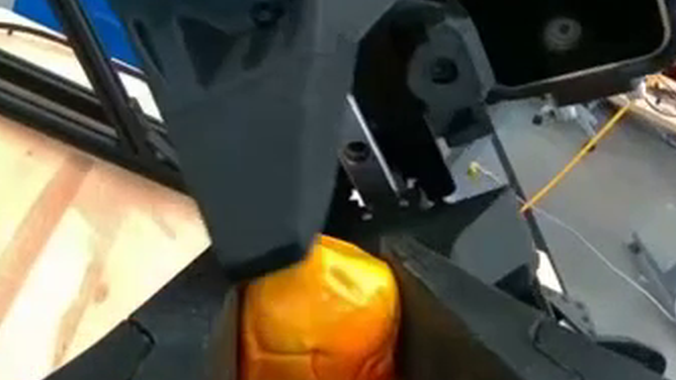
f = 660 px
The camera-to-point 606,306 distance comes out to 2903 millimeters.
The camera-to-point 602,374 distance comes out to 65 millimeters.
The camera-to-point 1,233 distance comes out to 467 millimeters.
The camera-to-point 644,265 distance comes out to 3403 millimeters.
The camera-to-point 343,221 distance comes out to 173 millimeters.
